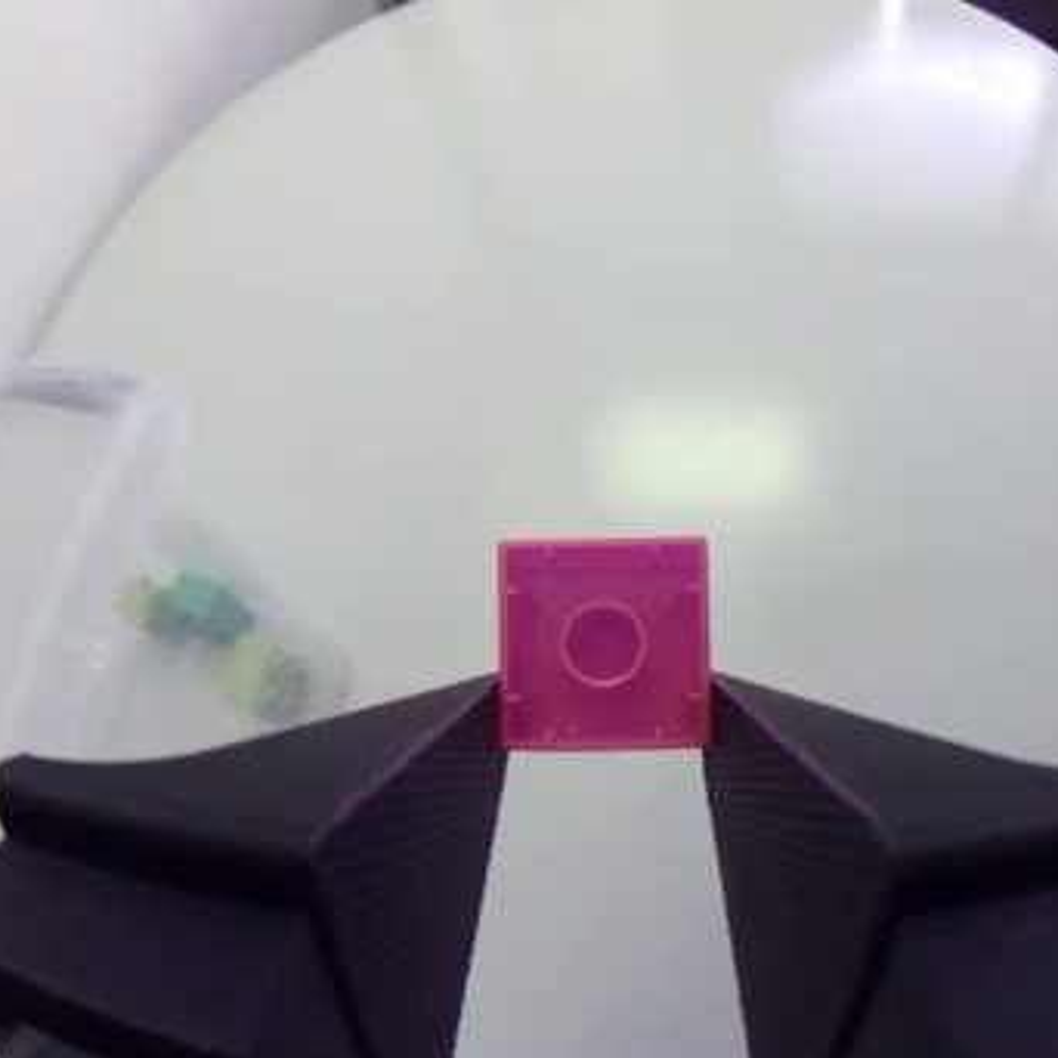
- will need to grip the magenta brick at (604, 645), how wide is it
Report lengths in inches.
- 1.3 in or so.
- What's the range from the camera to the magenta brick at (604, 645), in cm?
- Roughly 10.9 cm from the viewpoint.
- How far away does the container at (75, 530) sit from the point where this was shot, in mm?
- Looks like 133 mm.
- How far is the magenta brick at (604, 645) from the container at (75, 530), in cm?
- 13.0 cm
